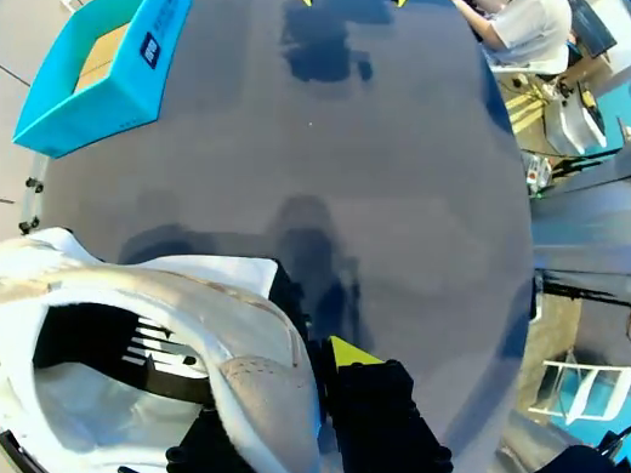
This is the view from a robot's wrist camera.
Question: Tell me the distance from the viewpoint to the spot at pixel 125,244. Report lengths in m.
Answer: Maybe 0.315 metres.

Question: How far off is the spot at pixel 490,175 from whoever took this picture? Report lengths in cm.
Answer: It's roughly 35.0 centimetres from the lens.

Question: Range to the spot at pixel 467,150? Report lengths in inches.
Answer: Around 13.8 inches.

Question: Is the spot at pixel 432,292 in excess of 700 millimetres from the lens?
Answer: No

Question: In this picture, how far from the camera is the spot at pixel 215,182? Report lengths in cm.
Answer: I'd estimate 32.7 centimetres.

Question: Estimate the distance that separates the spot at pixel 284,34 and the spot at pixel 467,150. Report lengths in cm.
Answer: Estimated: 37.0 centimetres.

